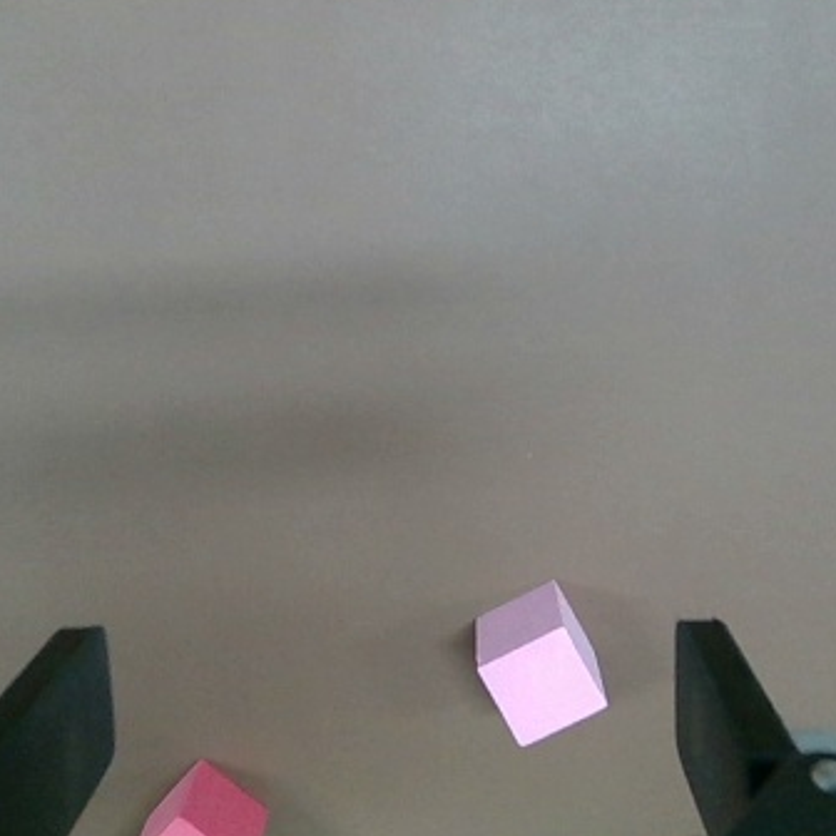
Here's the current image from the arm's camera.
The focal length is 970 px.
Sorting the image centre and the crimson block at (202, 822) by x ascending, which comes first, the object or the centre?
the object
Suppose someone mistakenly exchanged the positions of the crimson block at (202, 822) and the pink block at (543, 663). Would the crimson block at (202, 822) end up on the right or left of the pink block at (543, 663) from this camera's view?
right
